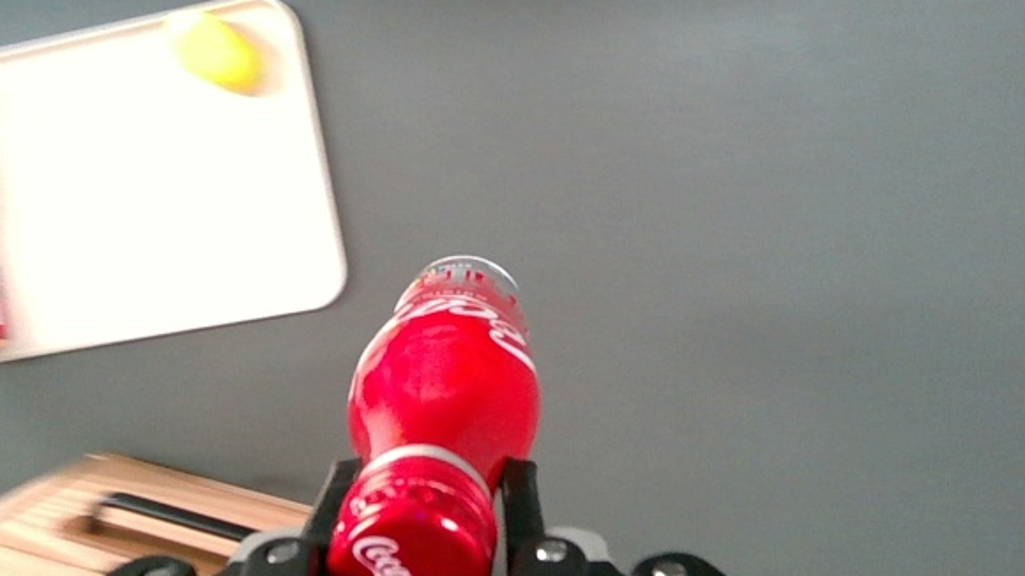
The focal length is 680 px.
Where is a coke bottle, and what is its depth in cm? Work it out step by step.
Pixel: (446, 403)
Endpoints: (352, 440), (504, 461)
Apparent span = √((504 - 352)² + (461 - 440)²) = 153 px
True span ≈ 3.2 cm
Distance from the camera = focal length × true span / apparent span = 680 × 3.2 / 153 = 14.2 cm
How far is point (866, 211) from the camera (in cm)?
54.8
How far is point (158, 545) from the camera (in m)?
0.484
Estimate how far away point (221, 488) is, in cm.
59.7
